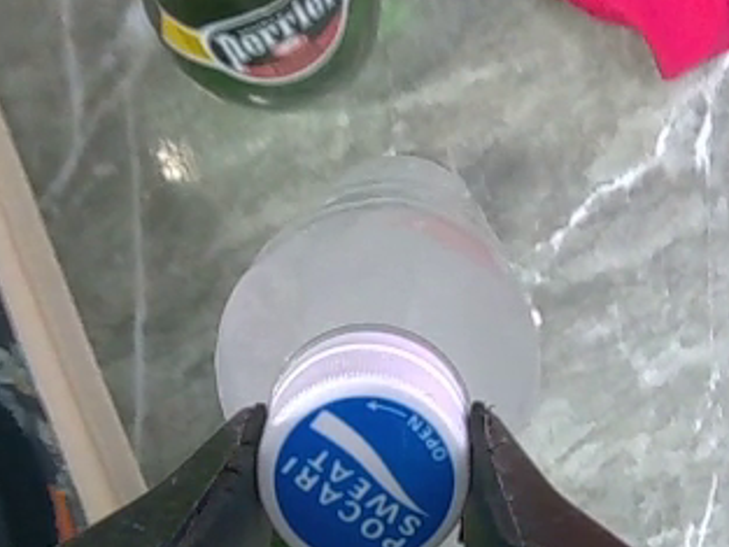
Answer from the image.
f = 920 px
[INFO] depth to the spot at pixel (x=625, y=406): 36.2 cm
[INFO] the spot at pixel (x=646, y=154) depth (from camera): 34.9 cm
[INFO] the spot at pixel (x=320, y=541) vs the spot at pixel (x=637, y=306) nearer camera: the spot at pixel (x=320, y=541)
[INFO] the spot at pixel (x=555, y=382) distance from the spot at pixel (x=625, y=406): 3.0 cm
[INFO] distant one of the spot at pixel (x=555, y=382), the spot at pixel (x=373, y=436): the spot at pixel (x=555, y=382)
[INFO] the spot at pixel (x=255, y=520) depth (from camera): 12.3 cm
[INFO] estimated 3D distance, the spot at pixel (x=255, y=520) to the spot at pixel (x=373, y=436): 2.1 cm
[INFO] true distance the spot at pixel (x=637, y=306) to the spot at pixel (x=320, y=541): 25.0 cm
